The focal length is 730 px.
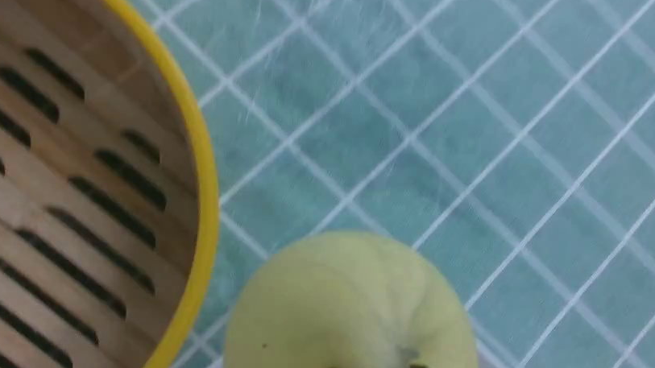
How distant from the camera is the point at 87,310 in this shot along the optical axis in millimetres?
281

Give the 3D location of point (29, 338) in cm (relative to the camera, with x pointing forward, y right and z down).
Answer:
(27.9, -11.4, 5.9)

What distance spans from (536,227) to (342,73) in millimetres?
126

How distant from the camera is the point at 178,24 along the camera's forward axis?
34.0cm

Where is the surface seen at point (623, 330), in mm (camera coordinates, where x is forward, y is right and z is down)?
(370, 153, 76)

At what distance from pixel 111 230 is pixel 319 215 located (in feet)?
0.314

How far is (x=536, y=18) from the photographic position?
39.7 cm

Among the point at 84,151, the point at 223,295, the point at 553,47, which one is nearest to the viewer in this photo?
the point at 84,151

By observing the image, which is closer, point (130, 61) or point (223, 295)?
point (130, 61)

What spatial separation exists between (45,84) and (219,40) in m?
0.084

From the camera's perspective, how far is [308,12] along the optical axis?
360 millimetres

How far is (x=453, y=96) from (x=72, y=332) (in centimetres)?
21.3

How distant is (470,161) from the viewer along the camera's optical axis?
367 mm

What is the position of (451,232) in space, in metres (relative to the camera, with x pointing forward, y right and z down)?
(0.356, 0.061, 0.024)

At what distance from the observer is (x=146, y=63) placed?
0.289 meters

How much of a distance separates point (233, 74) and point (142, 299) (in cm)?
11.5

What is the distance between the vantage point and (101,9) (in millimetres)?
282

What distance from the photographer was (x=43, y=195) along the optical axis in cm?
28.5

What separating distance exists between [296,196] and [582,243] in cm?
15.3

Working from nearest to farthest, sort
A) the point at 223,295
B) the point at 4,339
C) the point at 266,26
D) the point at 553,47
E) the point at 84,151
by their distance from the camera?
the point at 4,339 < the point at 84,151 < the point at 223,295 < the point at 266,26 < the point at 553,47

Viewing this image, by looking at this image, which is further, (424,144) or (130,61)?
(424,144)

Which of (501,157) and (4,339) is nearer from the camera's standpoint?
(4,339)

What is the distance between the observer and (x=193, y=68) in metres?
0.338
